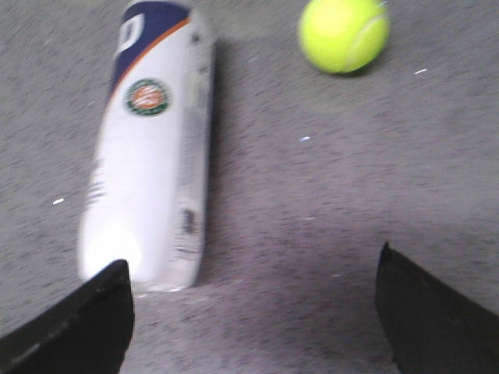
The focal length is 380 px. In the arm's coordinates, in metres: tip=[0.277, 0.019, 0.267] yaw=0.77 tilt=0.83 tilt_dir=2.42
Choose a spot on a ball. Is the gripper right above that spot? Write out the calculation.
Ball: pixel (341, 33)
Going straight down, the gripper lands at: (279, 331)
Gap right in the picture ≈ 0.061 m
Gap up in the picture ≈ 0.202 m
Picture right, in the arm's axes = (cos(yaw), sin(yaw)) = (cos(0.77), sin(0.77)) = (0.718, 0.696)
Picture up, in the arm's axes = (-sin(yaw), cos(yaw)) = (-0.696, 0.718)
Move = gap right × picture right + gap up × picture up = 0.061 × (0.718, 0.696) + 0.202 × (-0.696, 0.718) = (-0.097, 0.187) m
New position = tip + move = (0.277, 0.019) + (-0.097, 0.187) = (0.180, 0.206) m
Distance to move = √((-0.097)² + 0.187²) = 0.211 m
Lined up (within 0.02 m)? 0.211 ≥ 0.02, so no
